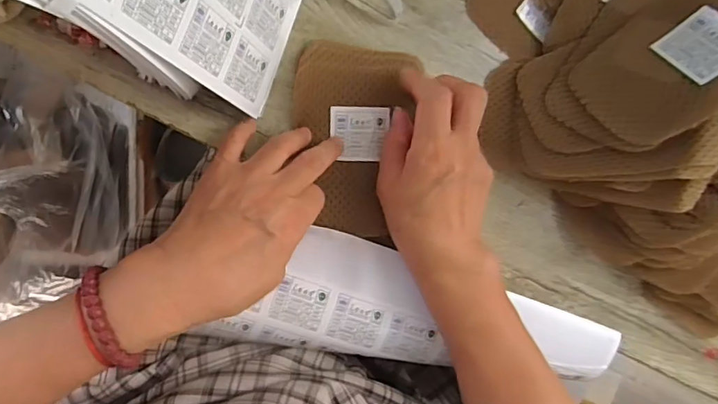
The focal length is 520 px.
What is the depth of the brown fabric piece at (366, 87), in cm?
38.4
